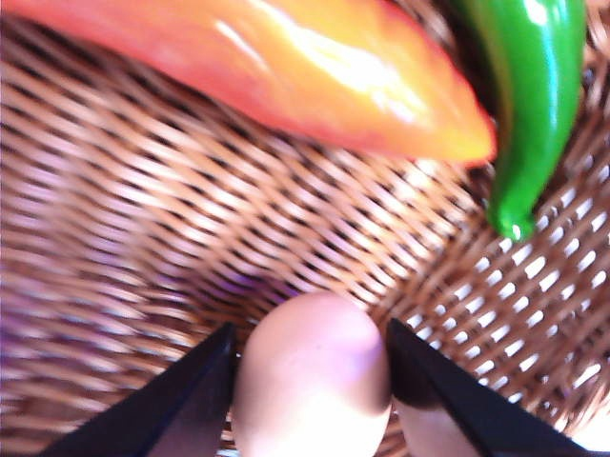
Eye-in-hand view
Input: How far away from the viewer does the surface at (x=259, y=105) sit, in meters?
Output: Maybe 0.091 m.
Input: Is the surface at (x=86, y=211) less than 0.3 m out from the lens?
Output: Yes
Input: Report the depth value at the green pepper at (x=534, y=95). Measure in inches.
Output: Close to 4.1 in.
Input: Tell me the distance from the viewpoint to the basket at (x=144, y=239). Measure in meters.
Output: Close to 0.128 m.
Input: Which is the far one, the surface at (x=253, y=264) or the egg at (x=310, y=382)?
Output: The surface at (x=253, y=264) is more distant.
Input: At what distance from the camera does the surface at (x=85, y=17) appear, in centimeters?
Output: That's 7.6 cm.
